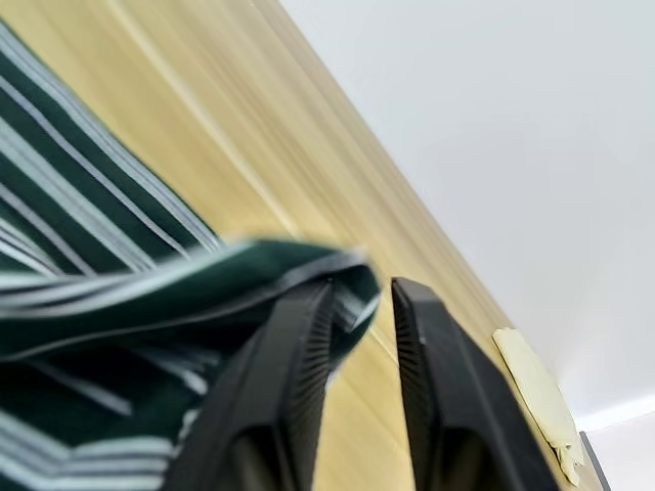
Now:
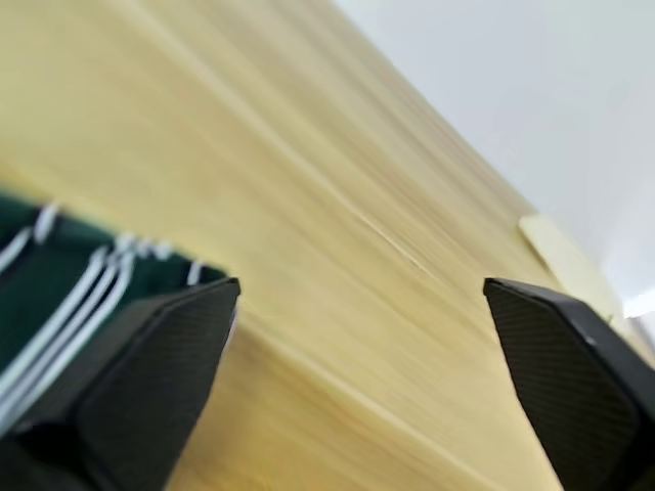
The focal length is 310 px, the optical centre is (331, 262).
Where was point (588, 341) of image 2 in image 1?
on the gripper
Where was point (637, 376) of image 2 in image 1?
on the gripper
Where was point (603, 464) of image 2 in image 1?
on the gripper
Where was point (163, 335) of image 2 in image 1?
on the gripper
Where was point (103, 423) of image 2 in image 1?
on the gripper
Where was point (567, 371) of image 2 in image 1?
on the gripper
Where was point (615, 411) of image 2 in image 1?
on the gripper
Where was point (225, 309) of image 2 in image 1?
on the gripper
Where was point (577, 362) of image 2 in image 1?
on the gripper
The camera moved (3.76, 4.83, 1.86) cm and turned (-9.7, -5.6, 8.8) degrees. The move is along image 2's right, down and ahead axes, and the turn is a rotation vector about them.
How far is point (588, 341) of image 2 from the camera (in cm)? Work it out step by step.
Match in image 1: it moves with the camera, so can't triangulate
Estimated depth ≈ 5.7 cm
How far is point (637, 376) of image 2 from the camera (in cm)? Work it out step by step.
Match in image 1: it moves with the camera, so can't triangulate
Estimated depth ≈ 5.0 cm
